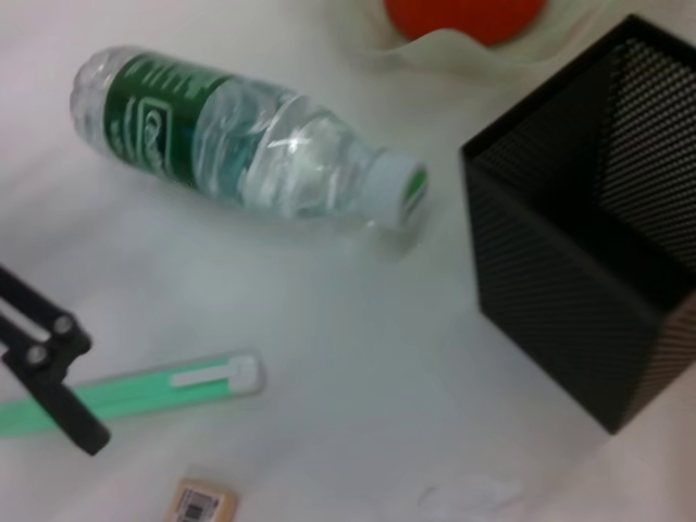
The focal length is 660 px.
Is the point at x=507, y=214 farther from the camera than the point at x=345, y=265, or is it the other way around?
a) the point at x=507, y=214
b) the point at x=345, y=265
b
At what distance from the camera does the point at x=414, y=215 appear?
a) 11.6 in
b) 23.5 in
a
Work out whether the point at x=446, y=135 or the point at x=526, y=399 is the more distant one.
a) the point at x=526, y=399
b) the point at x=446, y=135
b
Checking: how far is the point at x=224, y=296 from my camera right now?
a) 12.2 in
b) 6.6 in
a
